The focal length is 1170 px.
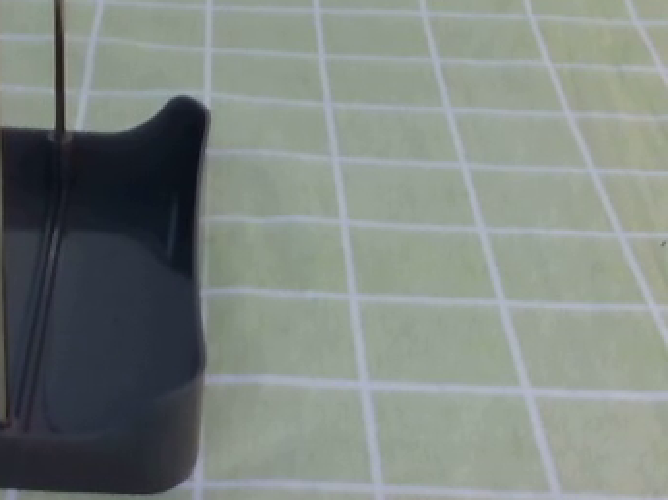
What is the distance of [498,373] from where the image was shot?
34.8 centimetres

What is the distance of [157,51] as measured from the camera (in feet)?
1.538

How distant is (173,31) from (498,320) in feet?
0.647

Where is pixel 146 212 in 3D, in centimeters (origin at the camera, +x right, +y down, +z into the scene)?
(-6.2, -1.3, 38.3)

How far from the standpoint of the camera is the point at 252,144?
0.425 metres

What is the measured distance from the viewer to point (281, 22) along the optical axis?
49.9 centimetres

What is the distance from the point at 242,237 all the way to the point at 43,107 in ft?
0.337

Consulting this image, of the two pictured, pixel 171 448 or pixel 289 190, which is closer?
pixel 171 448

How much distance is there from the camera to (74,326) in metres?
0.340

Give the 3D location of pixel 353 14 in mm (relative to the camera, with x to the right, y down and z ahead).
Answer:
(8, -101, 511)

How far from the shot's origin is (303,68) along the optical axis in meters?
0.472

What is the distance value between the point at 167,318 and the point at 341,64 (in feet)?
0.553

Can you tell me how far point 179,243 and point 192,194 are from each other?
18 mm

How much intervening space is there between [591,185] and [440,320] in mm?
101

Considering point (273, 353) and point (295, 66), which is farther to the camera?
point (295, 66)

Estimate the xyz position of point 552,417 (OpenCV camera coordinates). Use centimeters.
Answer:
(6.2, 4.8, 33.7)

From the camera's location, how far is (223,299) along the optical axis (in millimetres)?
357

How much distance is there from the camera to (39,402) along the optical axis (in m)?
0.315

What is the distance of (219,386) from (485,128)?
17.4 centimetres

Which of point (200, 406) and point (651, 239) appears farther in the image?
point (651, 239)

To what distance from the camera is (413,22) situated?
0.512m
